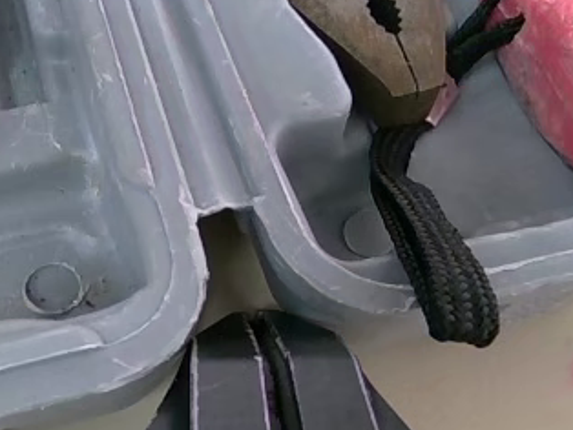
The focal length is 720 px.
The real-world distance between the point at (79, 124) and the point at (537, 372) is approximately 8.1 centimeters.
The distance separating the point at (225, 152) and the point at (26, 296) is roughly 3.4 centimeters.
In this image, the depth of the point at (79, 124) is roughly 10.6 centimeters.
